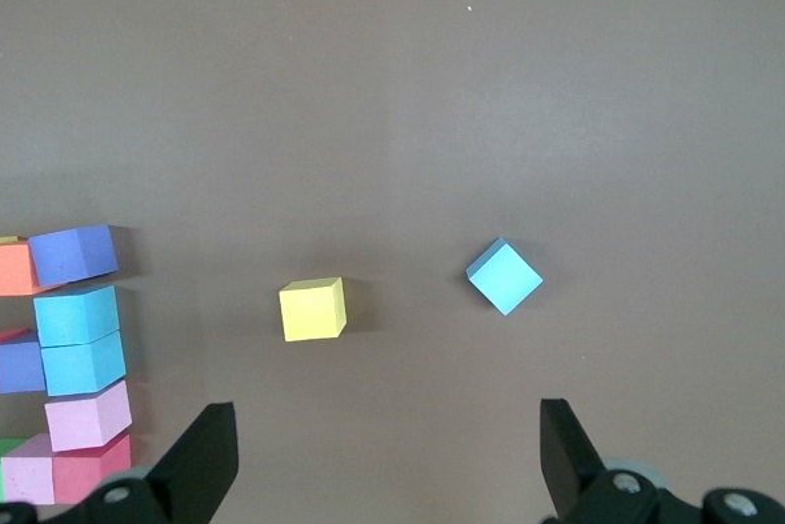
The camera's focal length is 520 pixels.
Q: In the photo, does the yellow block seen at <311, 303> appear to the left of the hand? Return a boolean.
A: True
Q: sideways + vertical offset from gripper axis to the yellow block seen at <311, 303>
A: To center the yellow block seen at <311, 303> on the tool axis, the gripper moves 0.113 m to the left and 0.082 m down.
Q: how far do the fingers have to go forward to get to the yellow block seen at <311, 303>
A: The along-axis distance from the fingertips to the yellow block seen at <311, 303> works out to 0.422 m.
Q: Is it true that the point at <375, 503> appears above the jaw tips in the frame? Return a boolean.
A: False.
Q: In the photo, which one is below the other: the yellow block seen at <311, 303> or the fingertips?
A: In the photo, the fingertips are below the yellow block seen at <311, 303>.
